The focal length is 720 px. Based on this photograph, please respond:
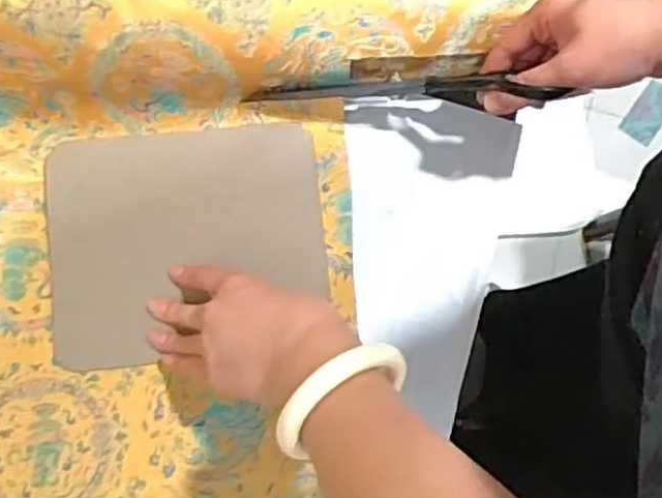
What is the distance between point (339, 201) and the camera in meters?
0.551

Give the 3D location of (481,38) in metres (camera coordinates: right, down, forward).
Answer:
(0.107, -0.149, 0.512)

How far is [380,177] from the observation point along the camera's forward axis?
55.7 cm

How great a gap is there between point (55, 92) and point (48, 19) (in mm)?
56

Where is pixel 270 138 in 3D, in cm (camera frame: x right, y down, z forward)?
(-4.7, -8.6, 55.7)

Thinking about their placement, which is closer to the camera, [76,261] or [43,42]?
[43,42]

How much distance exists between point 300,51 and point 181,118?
0.111m

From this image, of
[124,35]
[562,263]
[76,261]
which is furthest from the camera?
[562,263]

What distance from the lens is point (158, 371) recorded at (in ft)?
1.707

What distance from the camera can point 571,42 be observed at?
44.1 centimetres

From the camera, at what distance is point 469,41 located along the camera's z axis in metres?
0.511

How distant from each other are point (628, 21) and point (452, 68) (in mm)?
135

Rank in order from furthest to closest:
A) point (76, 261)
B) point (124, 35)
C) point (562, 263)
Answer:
point (562, 263) → point (76, 261) → point (124, 35)

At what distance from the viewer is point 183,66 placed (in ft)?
1.648

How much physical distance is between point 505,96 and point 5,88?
1.137 ft

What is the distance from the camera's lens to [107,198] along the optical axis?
0.541 meters

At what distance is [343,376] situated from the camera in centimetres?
35.8

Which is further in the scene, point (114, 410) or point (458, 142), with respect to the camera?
point (458, 142)

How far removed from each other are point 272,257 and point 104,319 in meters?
0.132

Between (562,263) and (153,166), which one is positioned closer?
(153,166)

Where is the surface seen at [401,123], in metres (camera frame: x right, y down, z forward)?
(0.056, -0.098, 0.565)

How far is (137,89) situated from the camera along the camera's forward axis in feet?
1.705

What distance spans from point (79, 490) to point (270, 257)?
21.2 cm
